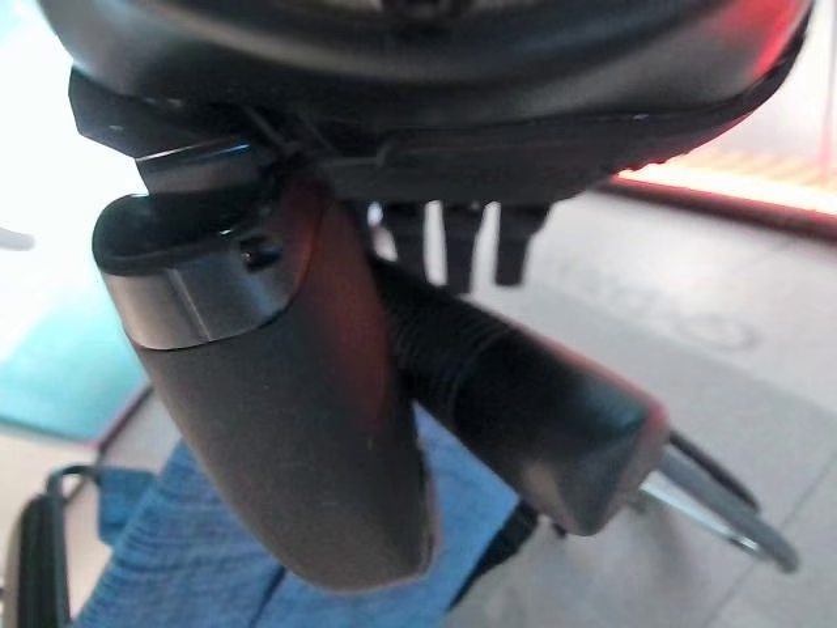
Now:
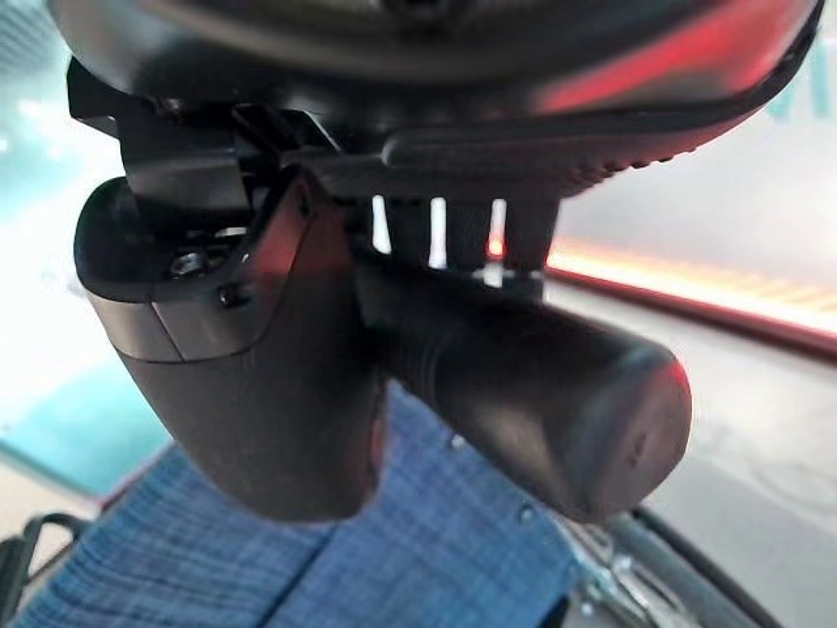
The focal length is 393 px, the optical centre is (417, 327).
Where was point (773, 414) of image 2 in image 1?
[694, 274]
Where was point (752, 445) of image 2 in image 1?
[676, 304]
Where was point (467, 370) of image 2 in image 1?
moved
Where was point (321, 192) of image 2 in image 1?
on the gripper
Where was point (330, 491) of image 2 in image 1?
on the gripper
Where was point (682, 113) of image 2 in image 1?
on the gripper
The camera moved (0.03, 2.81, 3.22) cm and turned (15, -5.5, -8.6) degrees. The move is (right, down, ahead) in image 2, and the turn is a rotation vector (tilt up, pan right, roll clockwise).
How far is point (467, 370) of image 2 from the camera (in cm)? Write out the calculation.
In image 1: it moved, so can't triangulate
Depth by eye ≈ 7.4 cm
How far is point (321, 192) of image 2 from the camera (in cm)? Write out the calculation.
In image 1: it moves with the camera, so can't triangulate
Depth by eye ≈ 6.3 cm
